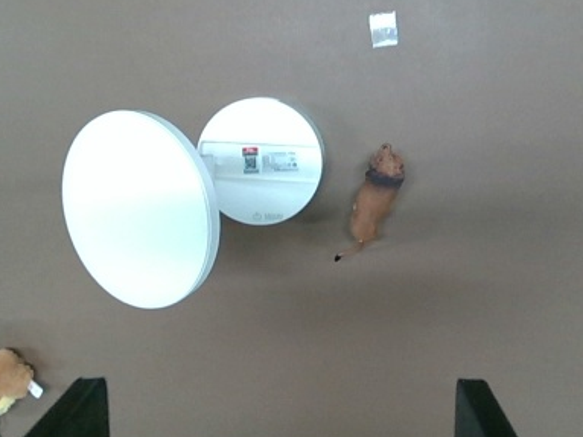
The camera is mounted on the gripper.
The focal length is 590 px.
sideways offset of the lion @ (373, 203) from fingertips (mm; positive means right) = +55
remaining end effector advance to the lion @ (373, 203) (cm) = 35.4
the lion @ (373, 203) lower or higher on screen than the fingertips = higher
